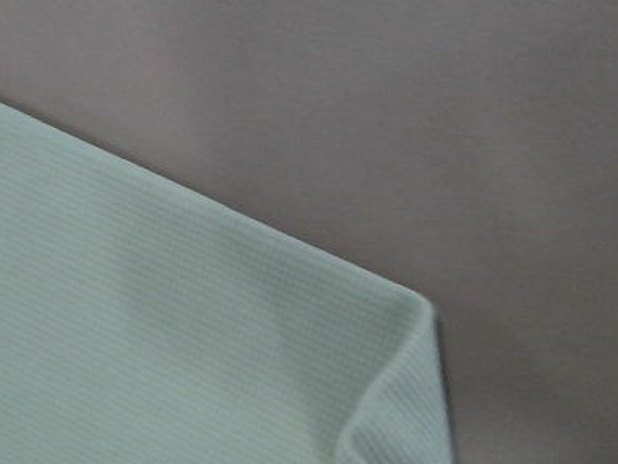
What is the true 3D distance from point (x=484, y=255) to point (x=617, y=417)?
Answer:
5.3 centimeters
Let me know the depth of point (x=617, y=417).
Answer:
19.6 centimeters
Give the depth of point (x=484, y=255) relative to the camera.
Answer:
20.2 centimeters
